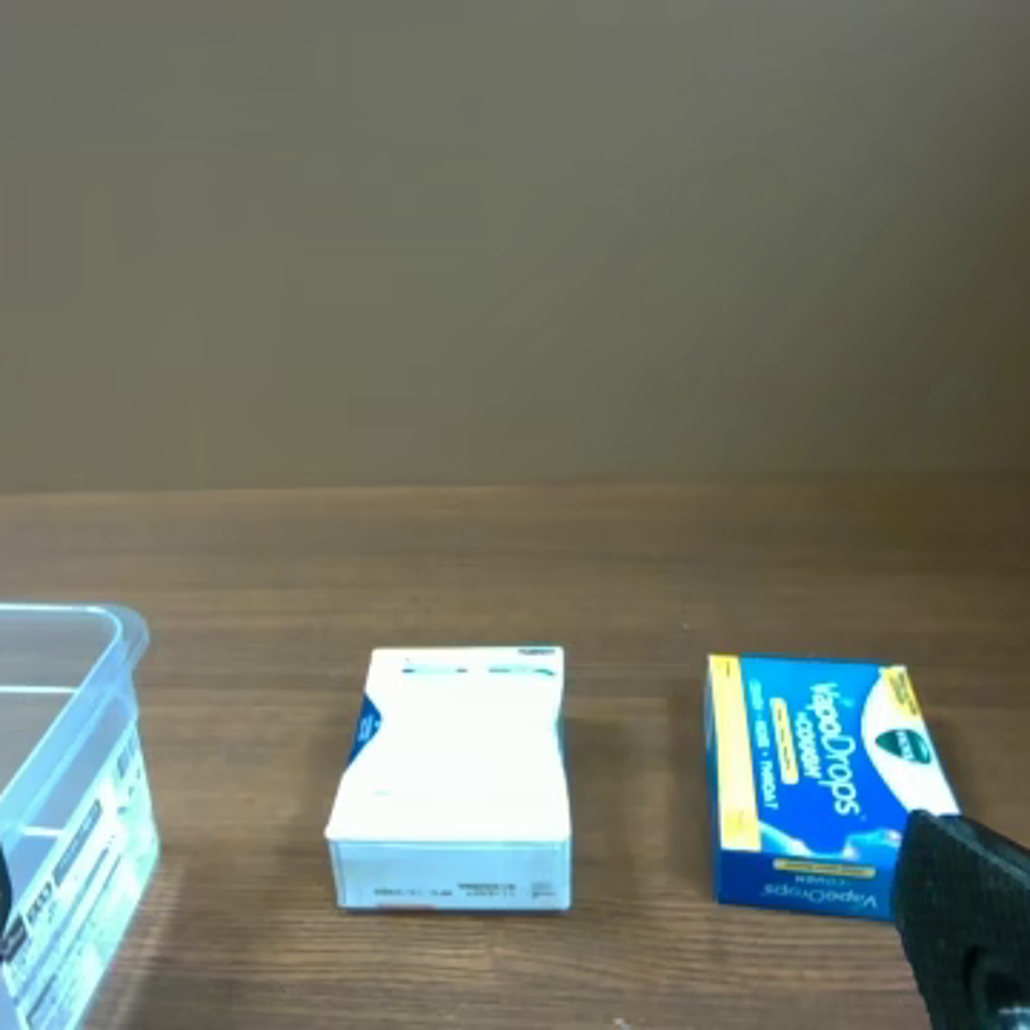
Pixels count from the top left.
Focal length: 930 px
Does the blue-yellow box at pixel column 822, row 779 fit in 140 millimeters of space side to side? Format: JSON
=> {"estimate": true}
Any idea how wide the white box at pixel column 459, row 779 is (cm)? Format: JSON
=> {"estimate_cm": 7.7}
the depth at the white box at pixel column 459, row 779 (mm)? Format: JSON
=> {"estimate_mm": 318}
